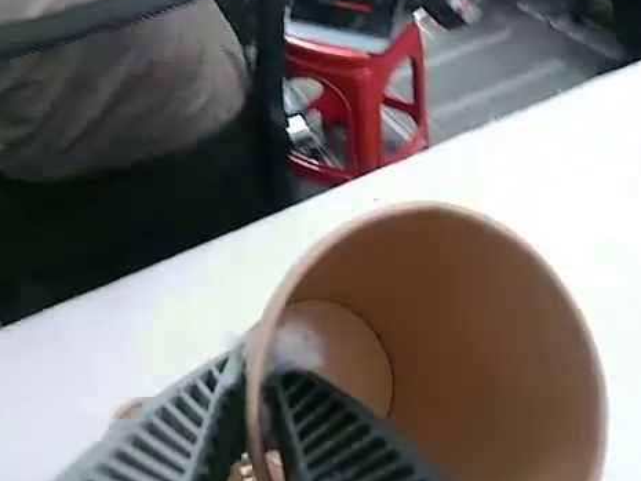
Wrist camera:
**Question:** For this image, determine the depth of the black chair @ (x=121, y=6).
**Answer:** 514 mm

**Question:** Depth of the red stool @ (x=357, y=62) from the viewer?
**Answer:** 1328 mm

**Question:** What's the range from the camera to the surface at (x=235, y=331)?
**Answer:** 478 mm

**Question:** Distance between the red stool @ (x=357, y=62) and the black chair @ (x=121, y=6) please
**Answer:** 869 mm

